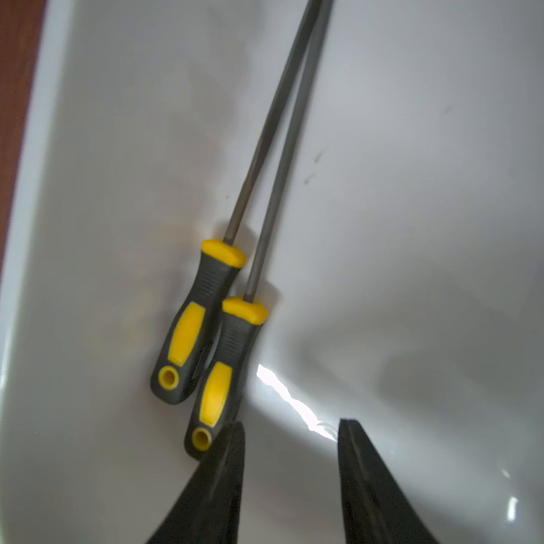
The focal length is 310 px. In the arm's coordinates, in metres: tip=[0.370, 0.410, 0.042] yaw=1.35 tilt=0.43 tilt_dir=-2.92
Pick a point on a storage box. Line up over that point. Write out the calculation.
Storage box: at (485, 188)
Going straight down, the gripper lands at: (312, 401)
Error right in the picture ≈ 0.057 m
Error up in the picture ≈ 0.075 m
Picture right, in the arm's axes = (cos(yaw), sin(yaw)) = (cos(1.35), sin(1.35)) = (0.219, 0.976)
Picture up, in the arm's axes = (-sin(yaw), cos(yaw)) = (-0.976, 0.219)
Move = error right × picture right + error up × picture up = 0.057 × (0.219, 0.976) + 0.075 × (-0.976, 0.219) = (-0.061, 0.072) m
Target = tip + move = (0.370, 0.410) + (-0.061, 0.072) = (0.309, 0.482) m
Distance to move = √((-0.061)² + 0.072²) = 0.094 m
Lined up to begin with (within 0.02 m)? 0.094 ≥ 0.02, so no
